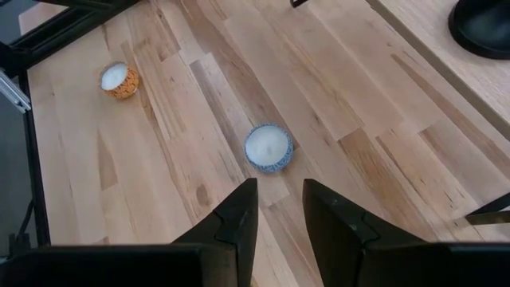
Question: Would you mind estimating how wide the small round candle cup seen at (268,143) is in centimeters? No need to be exact. Format: JSON
Answer: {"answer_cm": 6}

Question: Along the viewing direction, how far away is the white tealight seen at (115,72) in centimeters? No need to be exact. Format: JSON
Answer: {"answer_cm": 44}

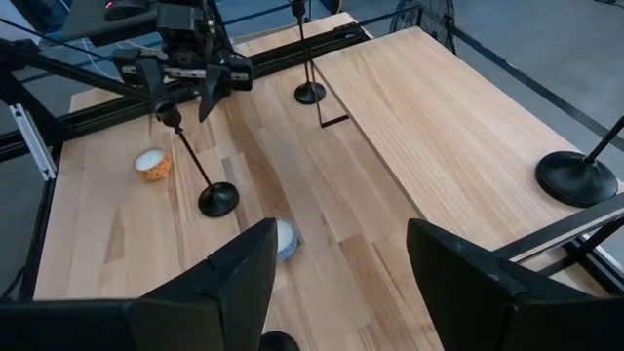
Question: Would you mind estimating how wide the small cup seen at (152,162) is in centimeters? No need to be exact. Format: JSON
Answer: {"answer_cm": 6}

Question: Along the viewing direction, how far away is the small cup seen at (152,162) in centimeters? No need to be exact. Format: JSON
Answer: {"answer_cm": 58}

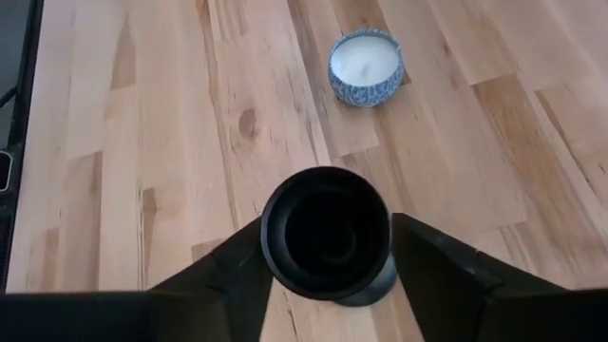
Question: Would you mind estimating how wide the small blue-and-white patterned candle cup seen at (366,72) is in centimeters? No need to be exact. Format: JSON
Answer: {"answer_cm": 6}

Question: Along the viewing direction, how far away is the small blue-and-white patterned candle cup seen at (366,72) in centimeters? No need to be exact. Format: JSON
Answer: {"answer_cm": 26}

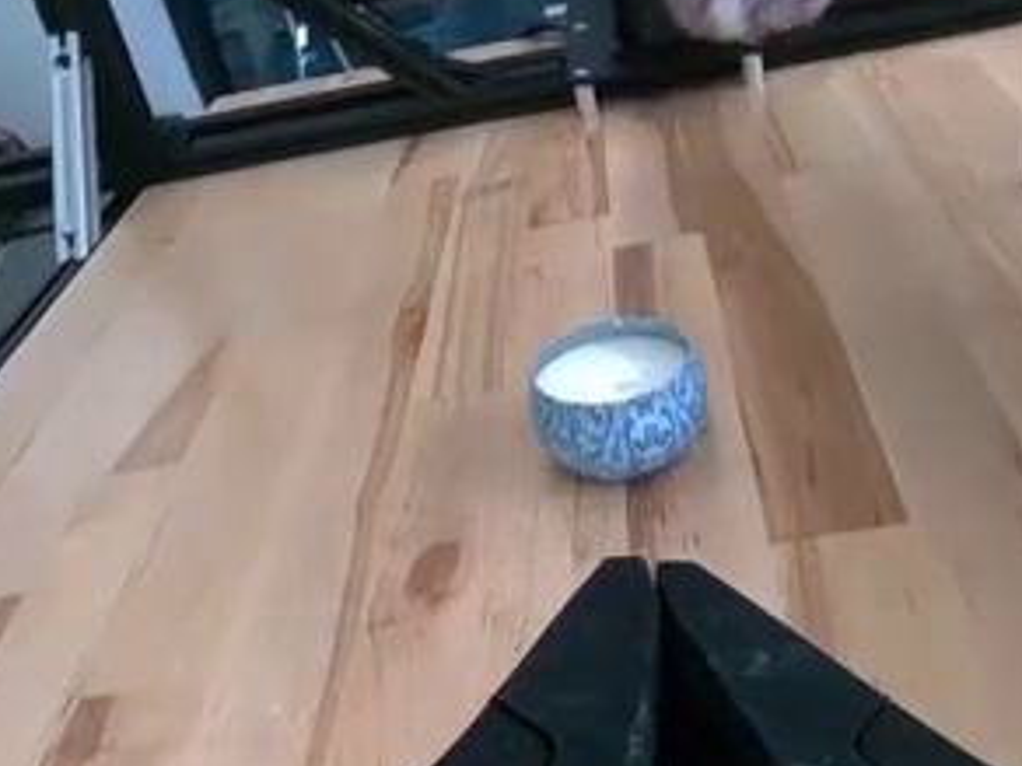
Question: Would you mind estimating how wide the patterned candle bowl seen at (621,383) is in centimeters? No need to be exact. Format: JSON
Answer: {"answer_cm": 6}

Question: Along the viewing direction, how far away is the patterned candle bowl seen at (621,383) in centimeters? No need to be exact. Format: JSON
Answer: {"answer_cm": 40}

